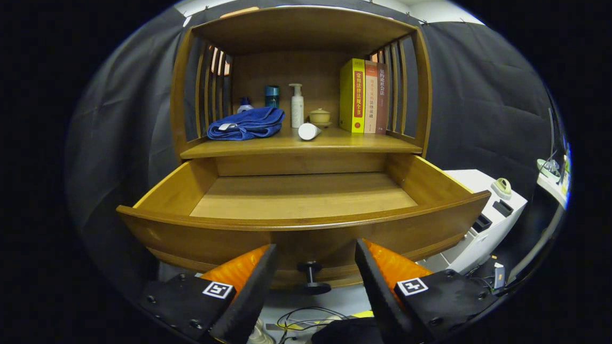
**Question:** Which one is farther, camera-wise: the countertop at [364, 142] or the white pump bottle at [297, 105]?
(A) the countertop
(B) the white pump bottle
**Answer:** B

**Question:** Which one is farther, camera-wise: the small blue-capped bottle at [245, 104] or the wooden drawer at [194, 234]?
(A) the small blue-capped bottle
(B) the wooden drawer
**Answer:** A

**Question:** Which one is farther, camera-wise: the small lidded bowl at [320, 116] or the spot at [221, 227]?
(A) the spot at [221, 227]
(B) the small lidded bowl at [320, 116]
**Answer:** B

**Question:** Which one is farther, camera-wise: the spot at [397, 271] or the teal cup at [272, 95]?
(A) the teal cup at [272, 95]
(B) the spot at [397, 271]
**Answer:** A

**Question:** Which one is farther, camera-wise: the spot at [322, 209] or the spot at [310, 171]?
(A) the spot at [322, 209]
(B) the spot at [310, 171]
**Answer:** B

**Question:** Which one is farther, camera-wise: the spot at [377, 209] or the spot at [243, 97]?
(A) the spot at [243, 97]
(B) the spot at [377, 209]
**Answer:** A

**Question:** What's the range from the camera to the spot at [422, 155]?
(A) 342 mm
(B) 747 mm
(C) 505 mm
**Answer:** A

